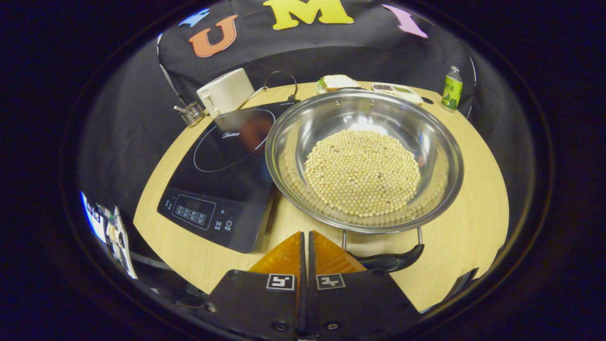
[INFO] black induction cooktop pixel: (x=222, y=161)
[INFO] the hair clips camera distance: Can't see any hair clips
